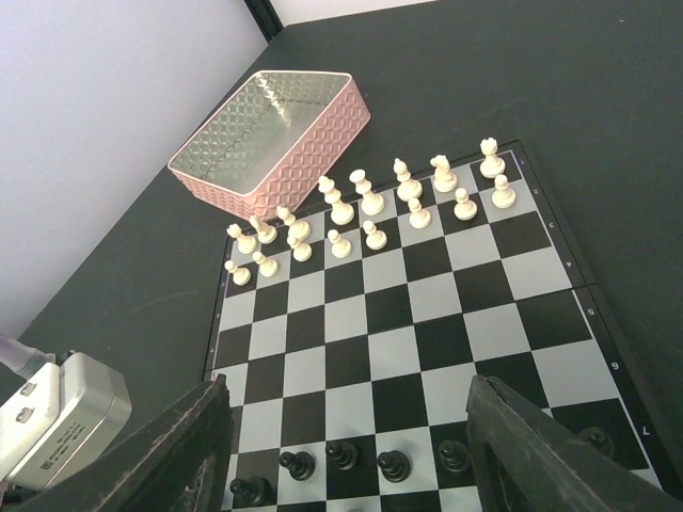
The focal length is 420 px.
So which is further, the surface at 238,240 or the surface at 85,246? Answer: surface at 85,246
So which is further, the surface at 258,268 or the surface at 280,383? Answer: surface at 258,268
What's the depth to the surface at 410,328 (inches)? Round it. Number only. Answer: 11
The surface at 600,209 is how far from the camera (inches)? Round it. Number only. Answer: 11
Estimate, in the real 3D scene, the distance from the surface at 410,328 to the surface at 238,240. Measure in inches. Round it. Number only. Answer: 7
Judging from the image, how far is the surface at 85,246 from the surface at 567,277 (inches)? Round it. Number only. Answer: 24
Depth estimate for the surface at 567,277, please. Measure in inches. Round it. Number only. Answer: 10
